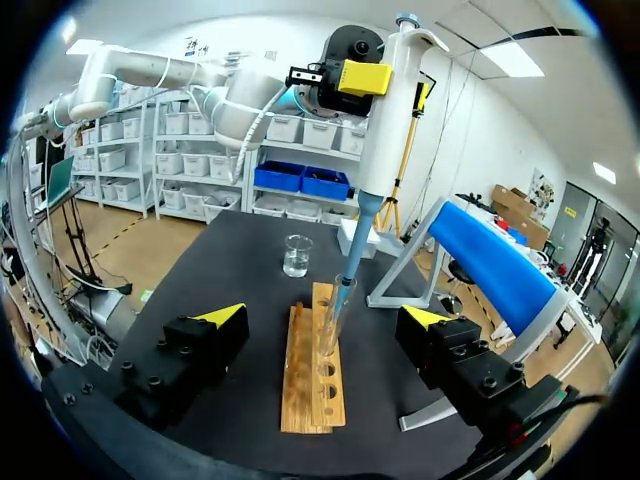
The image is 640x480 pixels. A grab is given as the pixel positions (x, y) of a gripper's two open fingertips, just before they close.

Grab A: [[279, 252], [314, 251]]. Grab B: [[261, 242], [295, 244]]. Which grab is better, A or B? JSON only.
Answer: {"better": "A", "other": "finger_hits_object"}

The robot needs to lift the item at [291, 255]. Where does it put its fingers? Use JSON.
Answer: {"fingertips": [[279, 249], [314, 255]]}

